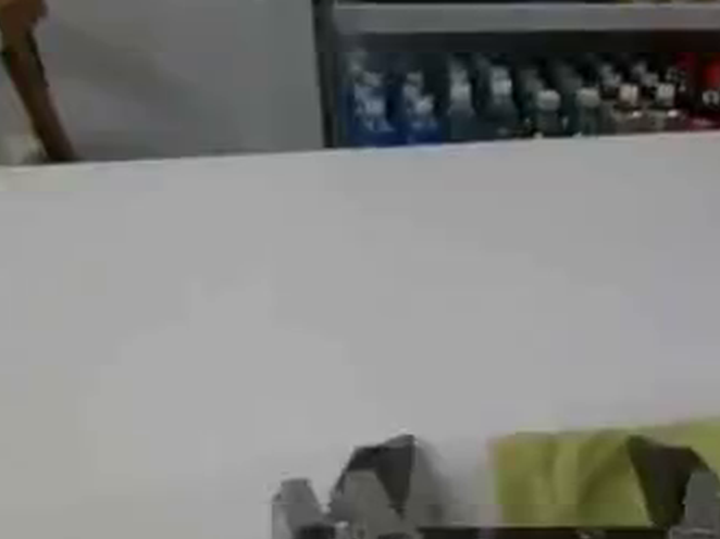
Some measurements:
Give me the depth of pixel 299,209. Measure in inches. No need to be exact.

15

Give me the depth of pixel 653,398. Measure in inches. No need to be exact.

10

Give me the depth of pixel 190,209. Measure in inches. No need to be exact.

15

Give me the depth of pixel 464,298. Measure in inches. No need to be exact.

12

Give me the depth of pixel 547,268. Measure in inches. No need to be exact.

13

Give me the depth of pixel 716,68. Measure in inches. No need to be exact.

46

